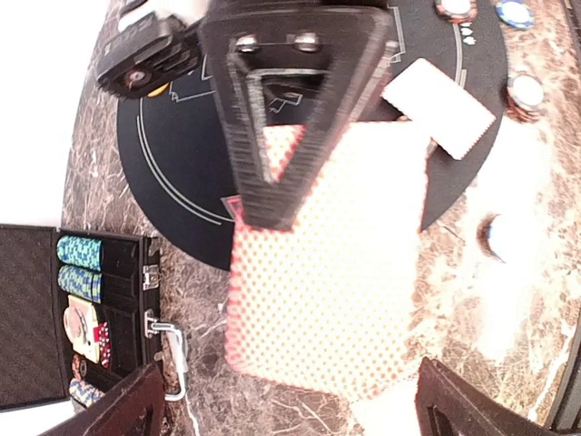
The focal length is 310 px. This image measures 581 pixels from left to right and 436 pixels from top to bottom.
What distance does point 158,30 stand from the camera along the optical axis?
0.114 meters

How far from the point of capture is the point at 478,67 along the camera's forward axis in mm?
224

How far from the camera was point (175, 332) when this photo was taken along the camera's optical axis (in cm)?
32.1

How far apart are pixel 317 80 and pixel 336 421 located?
0.982ft

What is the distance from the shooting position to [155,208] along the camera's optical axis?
1.149ft

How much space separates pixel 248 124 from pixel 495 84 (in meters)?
0.253

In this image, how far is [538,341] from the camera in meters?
0.197

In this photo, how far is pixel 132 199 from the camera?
37.0 centimetres

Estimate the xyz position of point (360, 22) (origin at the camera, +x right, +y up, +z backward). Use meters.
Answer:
(0.023, 0.058, -0.078)

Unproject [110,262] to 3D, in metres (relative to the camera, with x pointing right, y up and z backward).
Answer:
(-0.226, -0.057, -0.363)

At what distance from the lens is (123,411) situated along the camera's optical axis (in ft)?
0.213

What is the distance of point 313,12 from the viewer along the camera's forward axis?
8.1cm

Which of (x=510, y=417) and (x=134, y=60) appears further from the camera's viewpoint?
(x=134, y=60)

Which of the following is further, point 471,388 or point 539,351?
point 539,351

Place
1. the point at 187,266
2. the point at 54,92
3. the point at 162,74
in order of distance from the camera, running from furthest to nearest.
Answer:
1. the point at 54,92
2. the point at 187,266
3. the point at 162,74

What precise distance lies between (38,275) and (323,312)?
0.478 m

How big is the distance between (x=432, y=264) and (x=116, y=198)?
1.263 feet

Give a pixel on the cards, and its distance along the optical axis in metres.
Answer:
[327,272], 0.097 metres
